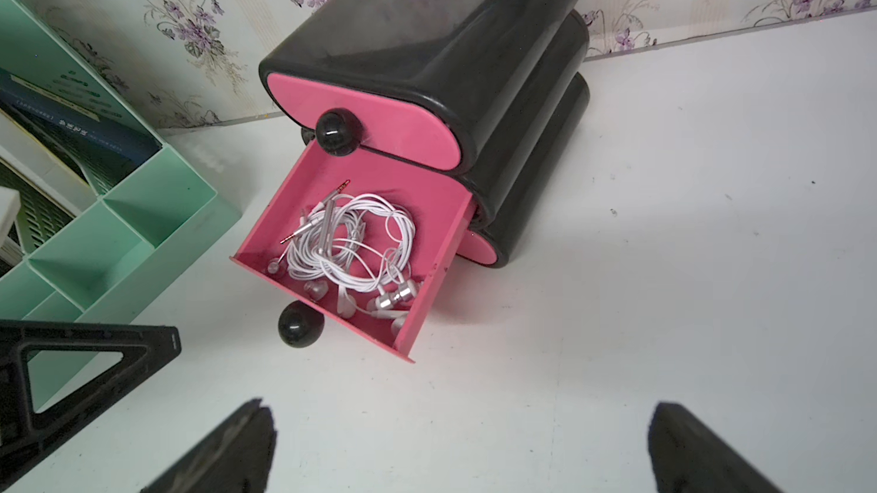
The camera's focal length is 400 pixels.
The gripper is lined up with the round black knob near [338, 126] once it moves three inches left and zero inches up.
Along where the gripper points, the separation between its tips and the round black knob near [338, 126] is seven inches.
